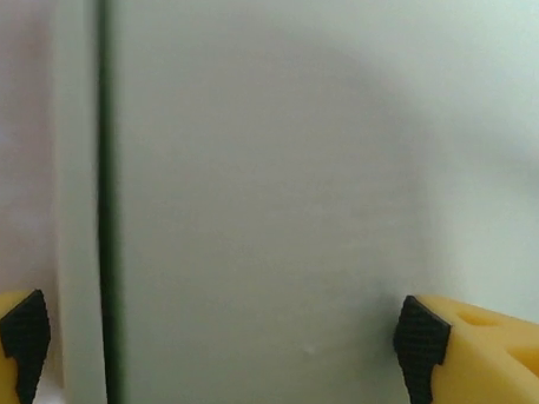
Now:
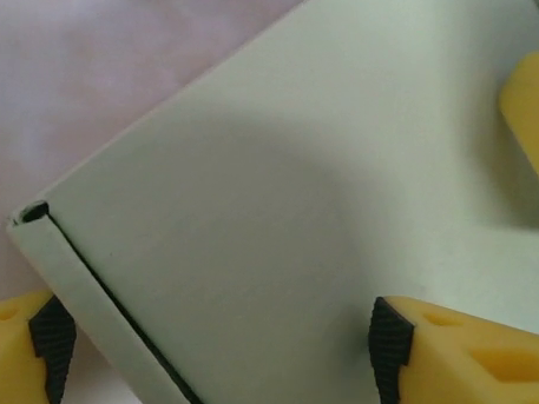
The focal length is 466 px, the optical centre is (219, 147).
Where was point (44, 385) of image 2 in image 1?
on the gripper
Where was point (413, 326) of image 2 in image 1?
on the gripper
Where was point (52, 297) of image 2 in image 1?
on the gripper
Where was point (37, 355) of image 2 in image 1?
on the gripper
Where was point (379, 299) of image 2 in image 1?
on the gripper
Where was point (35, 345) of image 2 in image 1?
on the gripper
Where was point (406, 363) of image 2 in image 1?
on the gripper
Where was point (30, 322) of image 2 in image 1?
on the gripper
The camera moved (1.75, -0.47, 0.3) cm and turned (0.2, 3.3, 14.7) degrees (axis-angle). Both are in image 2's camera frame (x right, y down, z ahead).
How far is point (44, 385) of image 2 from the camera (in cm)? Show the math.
Match in image 1: it moves with the camera, so can't triangulate
Estimated depth ≈ 8.1 cm
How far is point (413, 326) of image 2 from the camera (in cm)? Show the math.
Match in image 1: it moves with the camera, so can't triangulate
Estimated depth ≈ 7.6 cm
